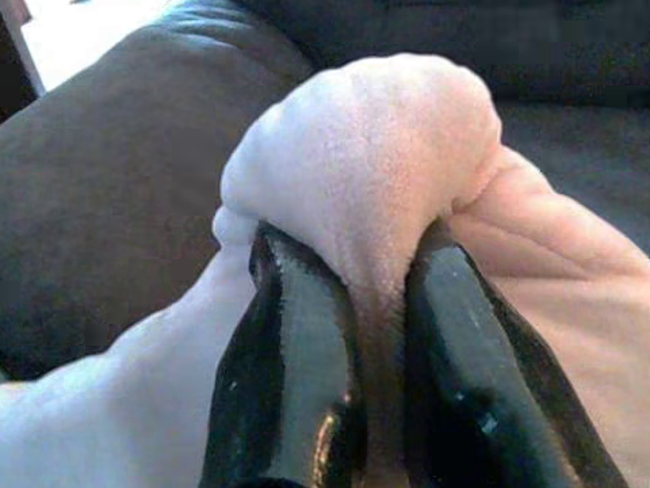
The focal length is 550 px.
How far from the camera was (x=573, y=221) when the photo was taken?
107mm

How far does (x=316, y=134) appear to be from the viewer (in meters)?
0.08

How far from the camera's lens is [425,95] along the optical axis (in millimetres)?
82

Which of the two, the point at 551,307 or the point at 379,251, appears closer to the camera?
the point at 379,251

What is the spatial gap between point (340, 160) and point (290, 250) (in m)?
0.01

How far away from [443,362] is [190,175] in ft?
1.62

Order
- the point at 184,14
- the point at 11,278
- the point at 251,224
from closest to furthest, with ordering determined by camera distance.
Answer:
the point at 251,224, the point at 11,278, the point at 184,14

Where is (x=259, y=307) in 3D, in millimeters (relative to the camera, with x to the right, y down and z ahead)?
(-8, 8, 67)

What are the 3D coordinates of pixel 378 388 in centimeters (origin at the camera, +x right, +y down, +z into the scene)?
(0.7, 1.9, 7.3)

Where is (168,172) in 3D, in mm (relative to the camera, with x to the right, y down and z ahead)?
(-151, -68, 516)

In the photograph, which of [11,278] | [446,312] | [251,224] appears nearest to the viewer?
[446,312]

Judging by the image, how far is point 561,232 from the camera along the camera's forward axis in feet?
0.35

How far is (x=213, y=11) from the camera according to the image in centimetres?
78.6

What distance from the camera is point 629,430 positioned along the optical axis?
0.10m

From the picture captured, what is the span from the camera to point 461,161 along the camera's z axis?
91 mm

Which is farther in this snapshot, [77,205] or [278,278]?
[77,205]

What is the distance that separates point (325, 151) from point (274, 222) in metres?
0.02

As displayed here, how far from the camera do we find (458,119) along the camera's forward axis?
0.287 feet

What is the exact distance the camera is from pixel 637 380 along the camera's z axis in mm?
98

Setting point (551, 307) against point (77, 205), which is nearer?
point (551, 307)

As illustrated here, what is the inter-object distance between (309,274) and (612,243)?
0.224 feet

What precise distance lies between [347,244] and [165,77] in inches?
24.77
